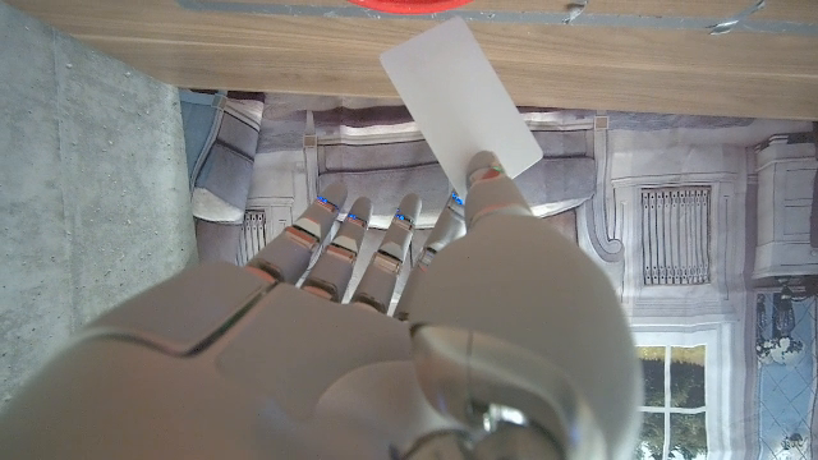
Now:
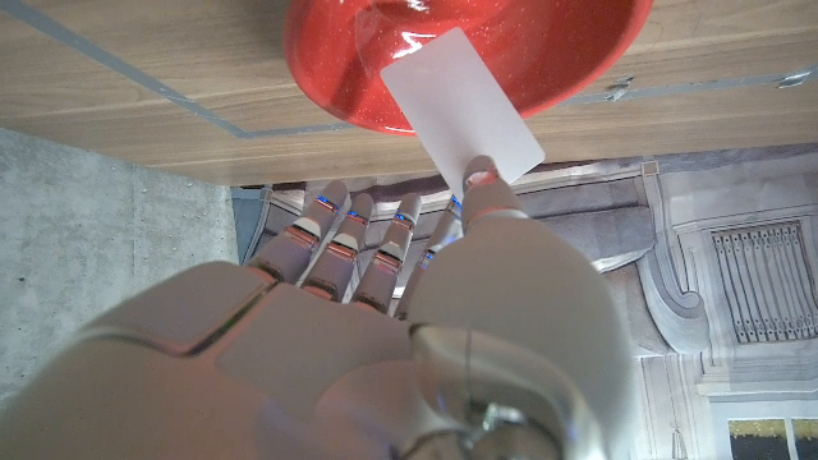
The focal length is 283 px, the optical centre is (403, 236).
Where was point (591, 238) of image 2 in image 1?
[540, 183]
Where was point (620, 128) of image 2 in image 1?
[577, 67]
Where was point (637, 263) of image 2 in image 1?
[576, 210]
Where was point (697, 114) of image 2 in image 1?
[644, 60]
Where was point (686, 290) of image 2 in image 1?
[612, 238]
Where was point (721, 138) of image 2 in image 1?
[663, 98]
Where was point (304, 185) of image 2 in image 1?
[263, 97]
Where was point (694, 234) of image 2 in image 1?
[627, 189]
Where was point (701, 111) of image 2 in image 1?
[647, 58]
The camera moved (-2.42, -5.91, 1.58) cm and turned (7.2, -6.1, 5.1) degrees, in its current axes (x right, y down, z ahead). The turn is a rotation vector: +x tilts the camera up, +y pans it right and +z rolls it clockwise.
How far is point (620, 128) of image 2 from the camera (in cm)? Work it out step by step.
Match in image 1: (577, 67)
Lens distortion: small, but non-square pixels can throw off triangulation
Depth by eye ≈ 38.8 cm
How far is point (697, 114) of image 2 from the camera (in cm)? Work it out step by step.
Match in image 1: (644, 60)
Lens distortion: small, but non-square pixels can throw off triangulation
Depth by eye ≈ 35.8 cm
